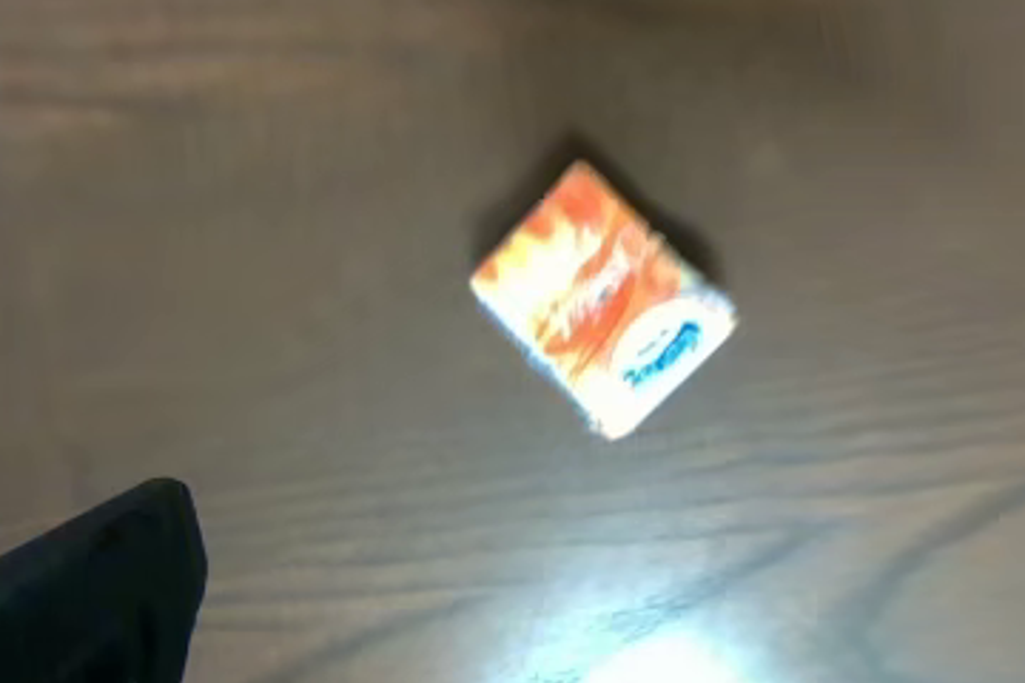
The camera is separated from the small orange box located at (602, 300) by 11.4 inches.
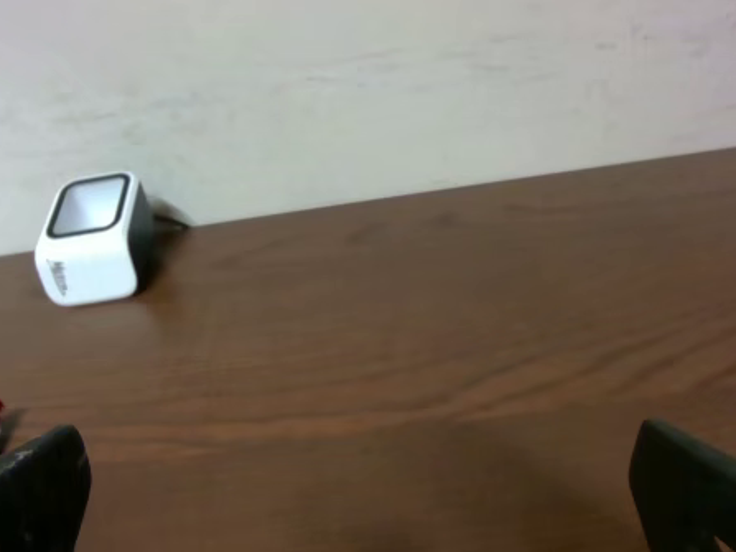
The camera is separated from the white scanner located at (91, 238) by 18.7 inches.
